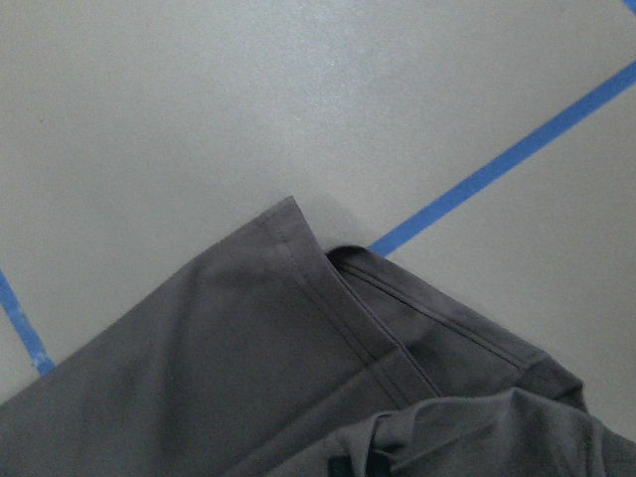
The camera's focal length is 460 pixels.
the spot at (153, 61) ↔ the spot at (518, 68) distance (cm):
21.6
sensor-to-spot at (153, 61) distance (cm):
28.2
the spot at (253, 437) distance from viewpoint (cm):
24.7
lens-to-spot at (364, 316) distance (cm):
24.7
